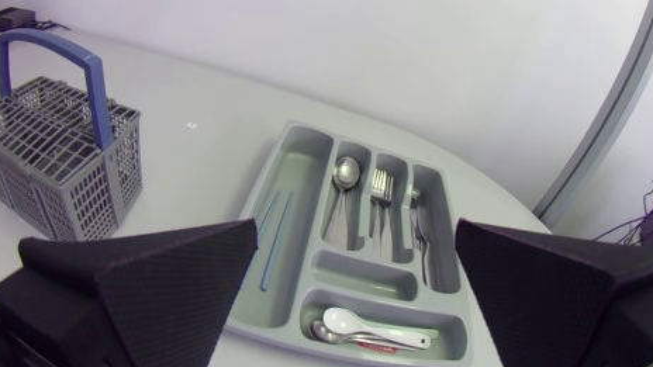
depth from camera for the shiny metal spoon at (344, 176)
20.3 in
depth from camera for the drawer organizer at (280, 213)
17.4 in
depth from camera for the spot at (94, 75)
8.5 in
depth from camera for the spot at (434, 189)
20.6 in
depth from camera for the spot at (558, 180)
23.7 in
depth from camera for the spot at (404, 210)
18.8 in
